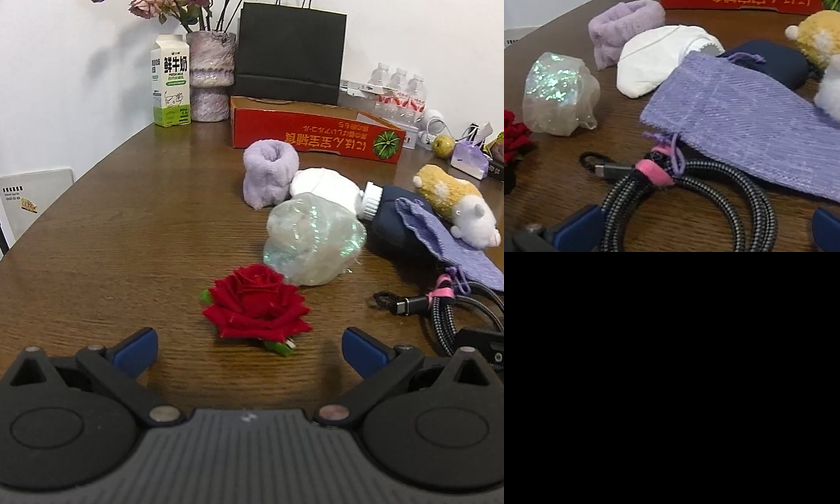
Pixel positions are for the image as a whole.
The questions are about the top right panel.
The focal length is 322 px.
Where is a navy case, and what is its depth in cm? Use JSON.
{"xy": [777, 67], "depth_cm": 25.1}
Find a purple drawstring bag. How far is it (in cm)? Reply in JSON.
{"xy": [751, 123], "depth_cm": 20.4}
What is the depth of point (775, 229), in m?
0.150
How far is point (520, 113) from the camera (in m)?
0.275
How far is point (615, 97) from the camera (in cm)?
28.1
